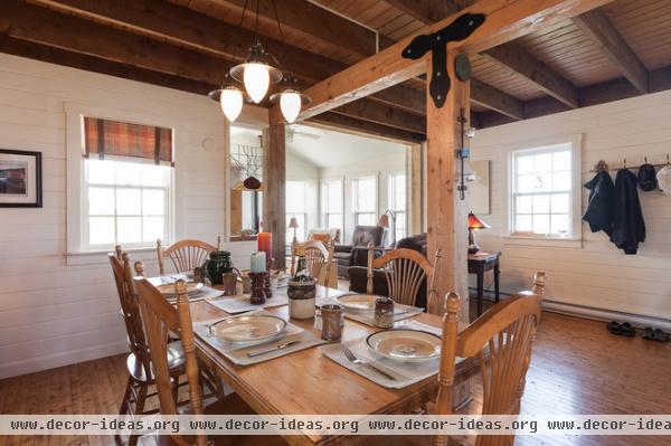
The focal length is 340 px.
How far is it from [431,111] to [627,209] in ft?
9.64

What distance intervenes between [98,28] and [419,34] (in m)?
2.59

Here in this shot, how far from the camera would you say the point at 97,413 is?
84.7 inches

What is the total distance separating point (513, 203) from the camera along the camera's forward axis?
485cm

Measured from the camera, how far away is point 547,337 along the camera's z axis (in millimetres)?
3465

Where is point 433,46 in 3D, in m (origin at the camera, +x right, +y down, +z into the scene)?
(0.67, -1.21, 2.31)

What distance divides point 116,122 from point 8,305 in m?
1.77

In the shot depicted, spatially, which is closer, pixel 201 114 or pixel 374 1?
pixel 374 1

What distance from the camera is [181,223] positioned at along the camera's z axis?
3.54 metres

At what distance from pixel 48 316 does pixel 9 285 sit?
38cm

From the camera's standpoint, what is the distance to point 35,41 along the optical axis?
2600 mm

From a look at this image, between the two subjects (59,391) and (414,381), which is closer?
(414,381)

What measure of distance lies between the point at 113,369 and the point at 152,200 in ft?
5.28

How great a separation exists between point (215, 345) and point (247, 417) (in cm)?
34

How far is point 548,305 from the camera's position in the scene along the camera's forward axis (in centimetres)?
439

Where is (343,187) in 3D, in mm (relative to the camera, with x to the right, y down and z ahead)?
(216, -921, 8664)

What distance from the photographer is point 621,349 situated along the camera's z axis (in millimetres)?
3111

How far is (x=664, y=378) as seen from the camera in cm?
254

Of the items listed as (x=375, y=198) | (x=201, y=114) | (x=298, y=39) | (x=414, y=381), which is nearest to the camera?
(x=414, y=381)

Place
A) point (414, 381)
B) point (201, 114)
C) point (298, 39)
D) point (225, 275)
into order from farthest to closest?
1. point (201, 114)
2. point (298, 39)
3. point (225, 275)
4. point (414, 381)

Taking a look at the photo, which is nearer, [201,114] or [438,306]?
[438,306]

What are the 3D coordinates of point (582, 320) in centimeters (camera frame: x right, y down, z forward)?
(293, 116, 400)

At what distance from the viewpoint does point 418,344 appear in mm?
1190
